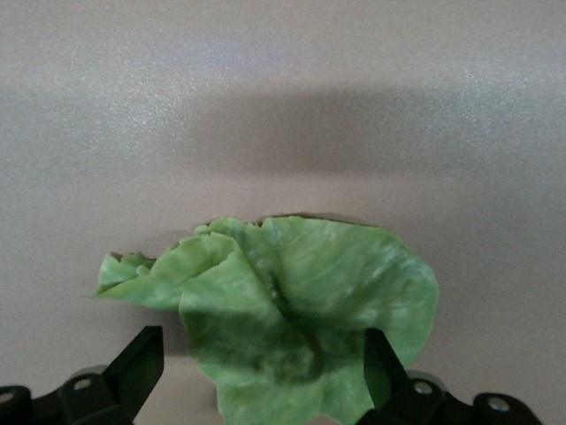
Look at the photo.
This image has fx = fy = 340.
1. Please find the distance between the leaf near (292, 310) and the gripper's fingertips.
Around 3.1 cm.
